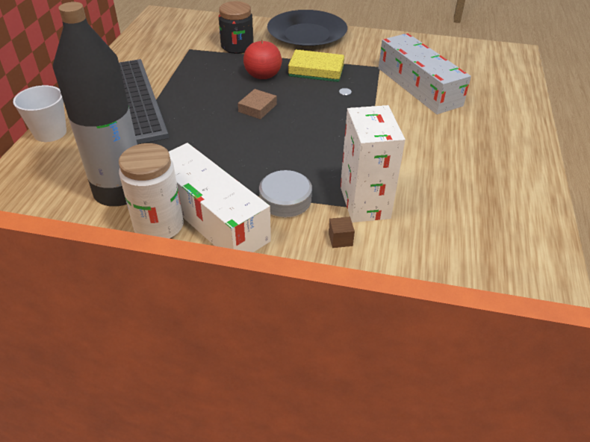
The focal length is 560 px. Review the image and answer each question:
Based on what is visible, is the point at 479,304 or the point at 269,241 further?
the point at 269,241

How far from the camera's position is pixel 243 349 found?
552 millimetres

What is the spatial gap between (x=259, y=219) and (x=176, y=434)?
0.31 meters

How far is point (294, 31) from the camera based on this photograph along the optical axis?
1370mm

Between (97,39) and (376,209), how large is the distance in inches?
18.56

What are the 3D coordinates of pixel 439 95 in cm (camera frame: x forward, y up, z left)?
(109.2, 24.4, -28.1)

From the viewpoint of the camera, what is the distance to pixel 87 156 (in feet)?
2.78

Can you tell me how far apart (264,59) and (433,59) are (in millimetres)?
344

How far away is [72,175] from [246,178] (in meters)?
0.30

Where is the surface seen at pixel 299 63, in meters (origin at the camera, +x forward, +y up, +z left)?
(1.208, 0.339, -0.010)

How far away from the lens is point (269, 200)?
2.888 feet

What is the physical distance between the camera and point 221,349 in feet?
1.84

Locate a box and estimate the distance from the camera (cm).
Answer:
(257, 104), 110.0 cm

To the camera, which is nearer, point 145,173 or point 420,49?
point 145,173

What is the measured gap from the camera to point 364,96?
116.6 centimetres

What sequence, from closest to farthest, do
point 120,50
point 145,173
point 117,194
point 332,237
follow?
point 145,173 < point 332,237 < point 117,194 < point 120,50

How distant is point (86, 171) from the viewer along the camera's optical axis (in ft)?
2.89

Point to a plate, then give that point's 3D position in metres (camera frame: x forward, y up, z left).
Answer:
[307,27], at (1.389, 0.479, -0.030)

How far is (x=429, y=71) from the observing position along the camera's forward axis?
1106 mm
